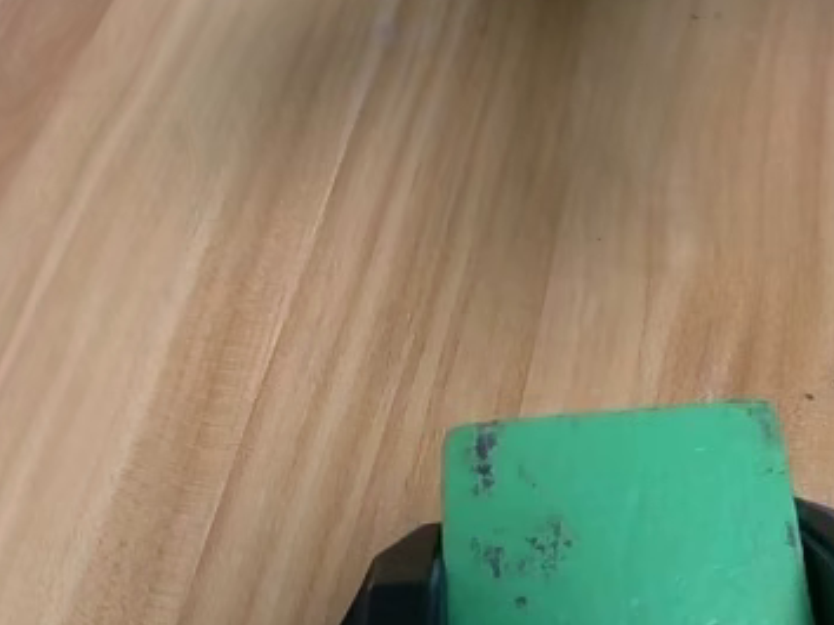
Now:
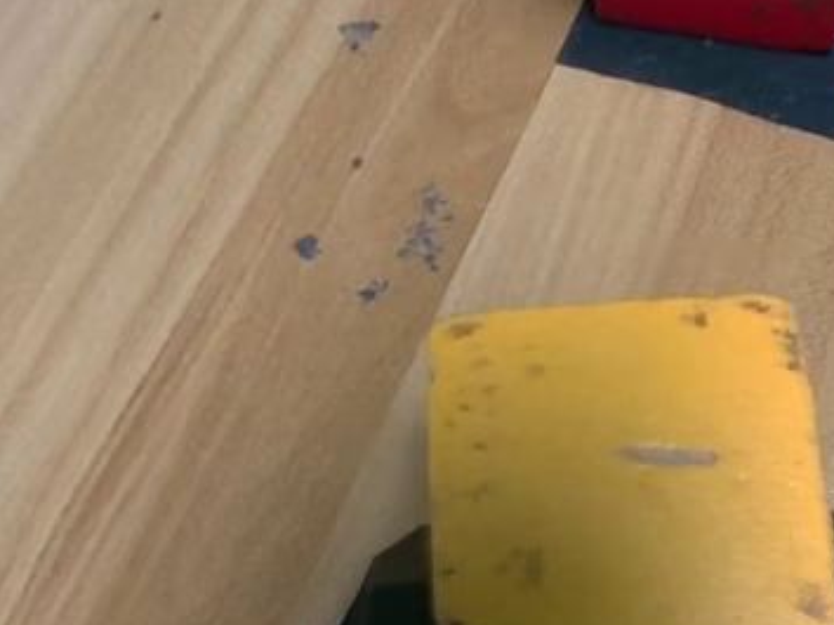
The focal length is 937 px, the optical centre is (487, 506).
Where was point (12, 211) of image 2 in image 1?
out of view
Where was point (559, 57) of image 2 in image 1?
out of view
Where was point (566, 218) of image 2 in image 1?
out of view
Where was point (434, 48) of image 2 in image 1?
out of view
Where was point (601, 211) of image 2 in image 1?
out of view
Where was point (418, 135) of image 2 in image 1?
out of view
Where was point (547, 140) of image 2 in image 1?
out of view
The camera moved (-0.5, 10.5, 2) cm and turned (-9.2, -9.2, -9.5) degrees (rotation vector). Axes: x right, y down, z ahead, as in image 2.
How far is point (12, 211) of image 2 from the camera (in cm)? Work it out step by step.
In image 1: out of view, so can't triangulate
Estimated depth ≈ 15.6 cm
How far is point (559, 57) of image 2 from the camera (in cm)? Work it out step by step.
In image 1: out of view, so can't triangulate
Estimated depth ≈ 15.5 cm
